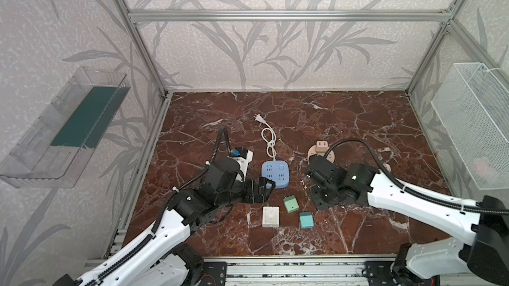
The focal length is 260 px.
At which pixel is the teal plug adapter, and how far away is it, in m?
(307, 219), 0.839 m
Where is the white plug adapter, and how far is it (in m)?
(271, 216), 0.839 m
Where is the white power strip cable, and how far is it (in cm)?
(268, 135), 108.1 cm
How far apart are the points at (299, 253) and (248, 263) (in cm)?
15.6
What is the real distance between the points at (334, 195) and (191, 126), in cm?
71.8
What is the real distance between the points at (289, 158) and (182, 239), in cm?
54.9
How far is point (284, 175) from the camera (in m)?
0.932
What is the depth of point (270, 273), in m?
0.776
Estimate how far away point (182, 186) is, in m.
0.591
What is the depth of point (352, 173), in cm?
56.4
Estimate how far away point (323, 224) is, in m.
0.850
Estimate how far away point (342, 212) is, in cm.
87.8
